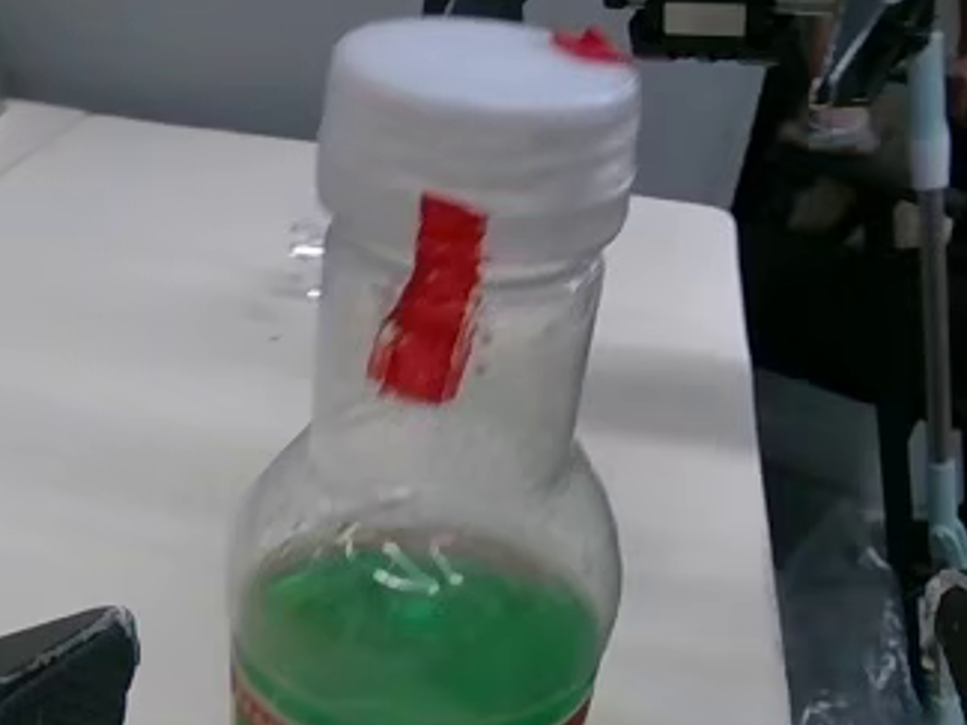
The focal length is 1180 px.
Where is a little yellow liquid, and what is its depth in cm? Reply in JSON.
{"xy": [508, 654], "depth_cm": 17.2}
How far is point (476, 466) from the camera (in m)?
0.17
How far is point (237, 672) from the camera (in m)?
0.19
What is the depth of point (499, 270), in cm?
14.5
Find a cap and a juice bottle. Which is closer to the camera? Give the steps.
Cap: pixel (508, 120), depth ≈ 13.4 cm
Juice bottle: pixel (431, 544), depth ≈ 17.0 cm
Compare the depths: 13.4 < 17.0
Closer: cap
